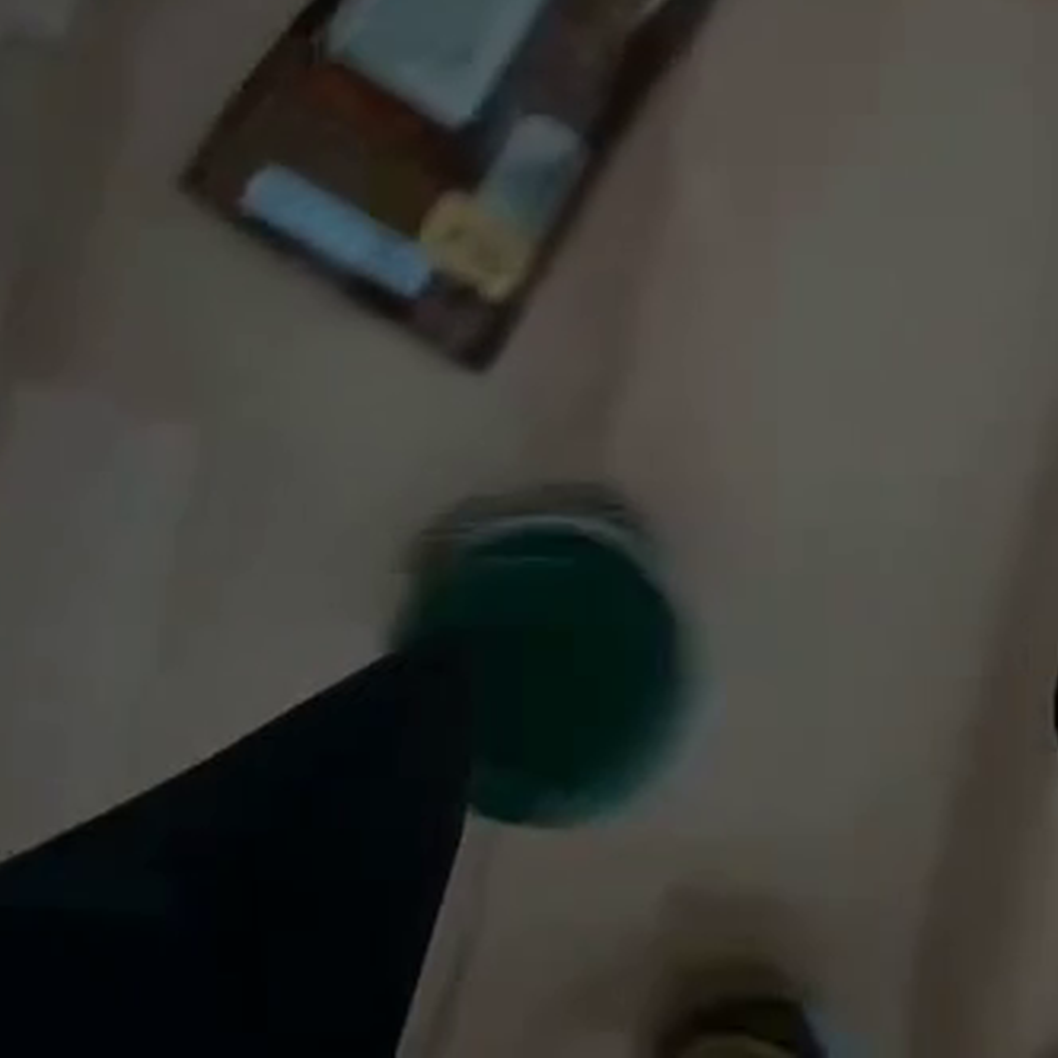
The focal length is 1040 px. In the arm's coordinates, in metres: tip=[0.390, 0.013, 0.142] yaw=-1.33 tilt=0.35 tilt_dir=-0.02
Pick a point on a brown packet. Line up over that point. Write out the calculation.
Brown packet: at (425, 119)
Spot straight below the gripper: (668, 550)
Offset right in the image ≈ -0.057 m
Offset up in the image ≈ 0.099 m
Image right, in the arm's axes = (cos(yaw), sin(yaw)) = (cos(-1.33), sin(-1.33)) = (0.238, -0.971)
Image up, in the arm's axes = (-sin(yaw), cos(yaw)) = (0.971, 0.238)
Move = offset right × image right + offset up × image up = -0.057 × (0.238, -0.971) + 0.099 × (0.971, 0.238) = (0.083, 0.079) m
Target = tip + move = (0.390, 0.013) + (0.083, 0.079) = (0.473, 0.092) m
Length of the move = √(0.083² + 0.079²) = 0.115 m
Lined up before moving (within 0.02 m)? 0.115 ≥ 0.02, so no
